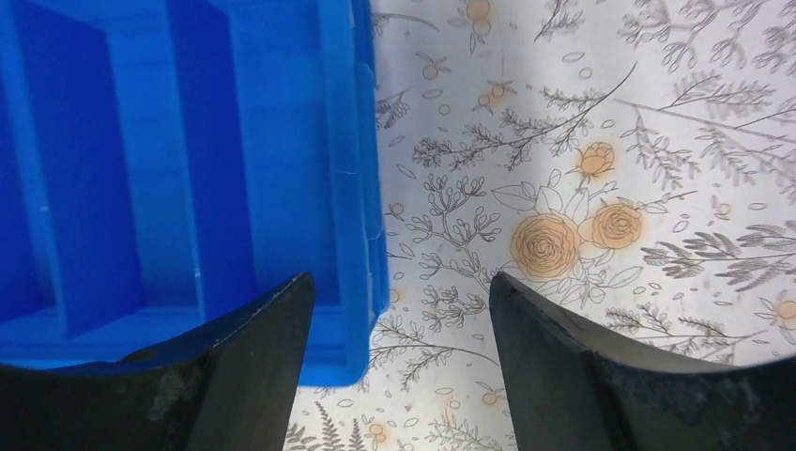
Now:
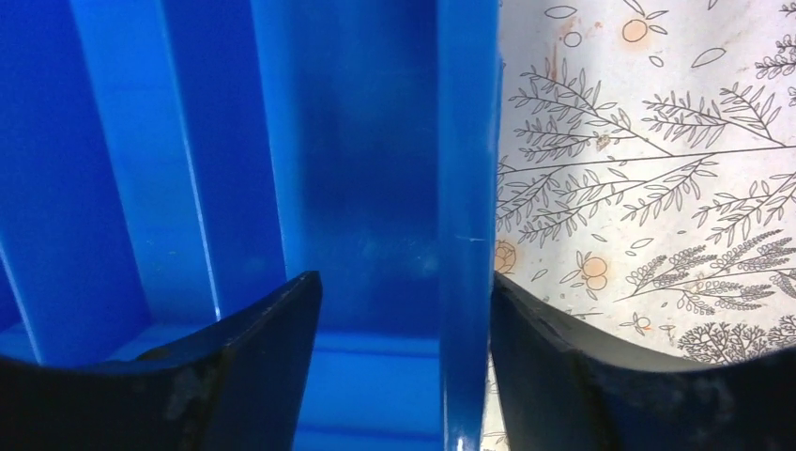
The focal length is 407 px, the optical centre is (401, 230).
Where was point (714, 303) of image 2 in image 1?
out of view
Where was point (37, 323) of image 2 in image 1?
moved
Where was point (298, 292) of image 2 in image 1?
on the gripper
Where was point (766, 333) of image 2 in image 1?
out of view
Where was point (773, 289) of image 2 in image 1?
out of view
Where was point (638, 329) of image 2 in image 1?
out of view
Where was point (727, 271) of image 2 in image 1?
out of view
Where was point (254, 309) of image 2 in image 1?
on the gripper
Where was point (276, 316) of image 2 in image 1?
on the gripper
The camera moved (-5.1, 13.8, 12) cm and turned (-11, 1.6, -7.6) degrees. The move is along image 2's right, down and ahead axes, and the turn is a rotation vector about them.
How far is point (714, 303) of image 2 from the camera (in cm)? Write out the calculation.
Match in image 1: out of view, so can't triangulate
Estimated depth ≈ 18.0 cm
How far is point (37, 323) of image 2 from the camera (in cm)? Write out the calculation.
Match in image 1: it moved, so can't triangulate
Estimated depth ≈ 16.0 cm
